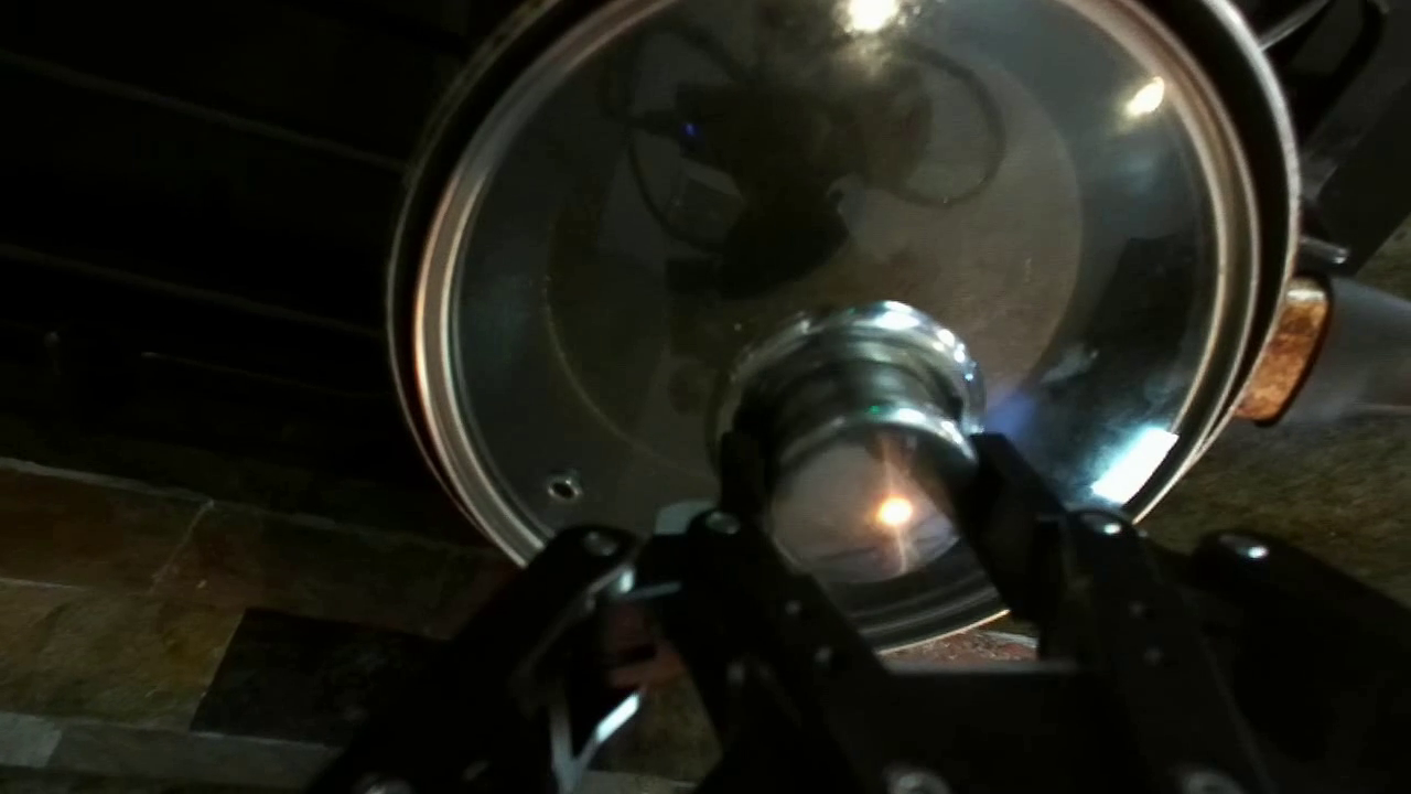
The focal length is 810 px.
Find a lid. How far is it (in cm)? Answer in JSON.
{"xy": [752, 161], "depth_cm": 16.0}
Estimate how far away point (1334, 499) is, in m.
0.366
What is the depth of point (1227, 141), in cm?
15.7
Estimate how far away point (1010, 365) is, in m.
0.193
